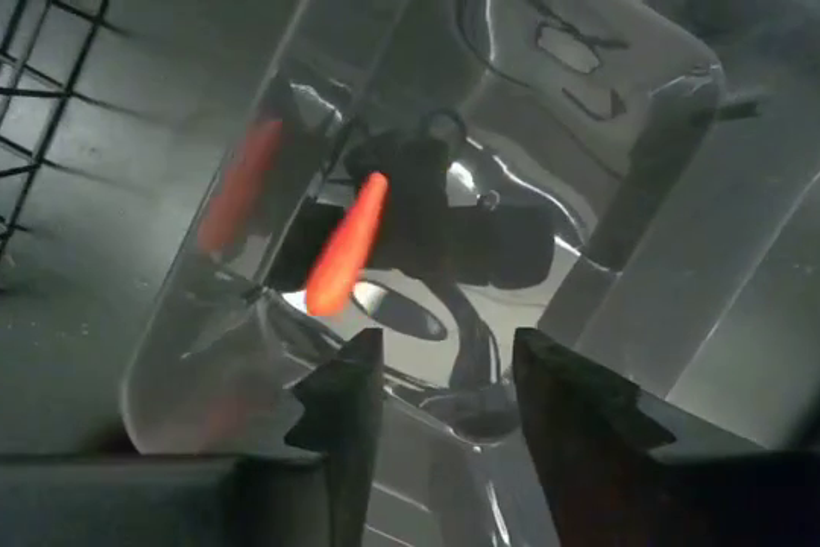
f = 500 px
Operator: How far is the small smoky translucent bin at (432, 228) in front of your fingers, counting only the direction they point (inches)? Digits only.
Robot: 3.7
